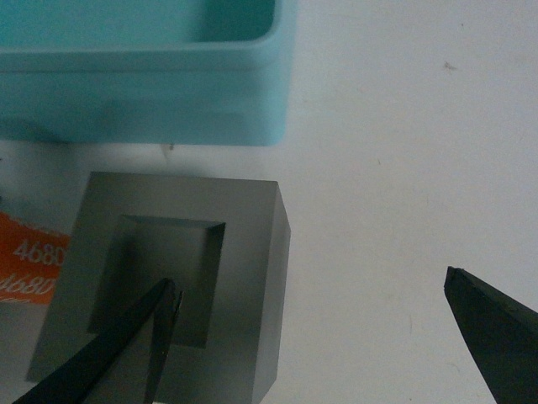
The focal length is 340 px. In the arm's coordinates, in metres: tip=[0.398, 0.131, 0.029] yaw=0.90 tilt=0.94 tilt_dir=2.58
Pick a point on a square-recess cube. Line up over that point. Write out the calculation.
Square-recess cube: at (252, 244)
Where the gripper would land: (307, 316)
Offset right in the image ≈ -0.020 m
Offset up in the image ≈ 0.021 m
Image right, in the arm's axes = (cos(yaw), sin(yaw)) = (cos(0.90), sin(0.90)) = (0.622, 0.783)
Image up, in the arm's axes = (-sin(yaw), cos(yaw)) = (-0.783, 0.622)
Move = offset right × image right + offset up × image up = -0.020 × (0.622, 0.783) + 0.021 × (-0.783, 0.622) = (-0.029, -0.003) m
New position = tip + move = (0.398, 0.131) + (-0.029, -0.003) = (0.369, 0.128) m
Distance to move = √((-0.029)² + (-0.003)²) = 0.029 m
Already lined up (within 0.02 m)? 0.029 ≥ 0.02, so no
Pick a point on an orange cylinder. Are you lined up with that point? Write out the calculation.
Orange cylinder: at (29, 265)
Where the gripper would land: (307, 316)
Offset right in the image ≈ -0.147 m
Offset up in the image ≈ 0.021 m
Image right, in the arm's axes = (cos(yaw), sin(yaw)) = (cos(0.90), sin(0.90)) = (0.622, 0.783)
Image up, in the arm's axes = (-sin(yaw), cos(yaw)) = (-0.783, 0.622)
Move = offset right × image right + offset up × image up = -0.147 × (0.622, 0.783) + 0.021 × (-0.783, 0.622) = (-0.108, -0.102) m
New position = tip + move = (0.398, 0.131) + (-0.108, -0.102) = (0.290, 0.029) m
Distance to move = √((-0.108)² + (-0.102)²) = 0.149 m
Lined up (within 0.02 m)? 0.149 ≥ 0.02, so no
